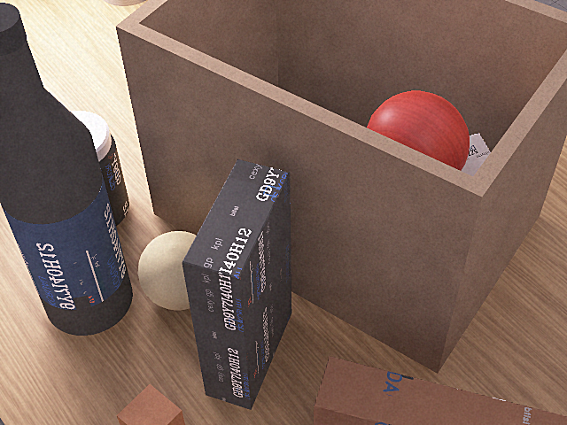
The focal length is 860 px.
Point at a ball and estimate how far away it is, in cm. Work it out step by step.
Position in the image: (166, 270)
Opposite edges: (162, 306), (168, 232)
Size in pixels = sqrt((168 - 162)^2 + (306 - 232)^2) = 74 px
Physical size: about 6.1 cm
Depth = focal length * physical size / size in pixels = 860 * 6.1 / 74 = 70.9 cm
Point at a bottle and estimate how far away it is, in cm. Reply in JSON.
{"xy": [57, 197], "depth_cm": 59.0}
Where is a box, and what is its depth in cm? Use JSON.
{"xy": [241, 282], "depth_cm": 54.7}
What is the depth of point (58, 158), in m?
0.58
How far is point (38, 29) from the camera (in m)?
0.98
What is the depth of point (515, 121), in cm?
56.7
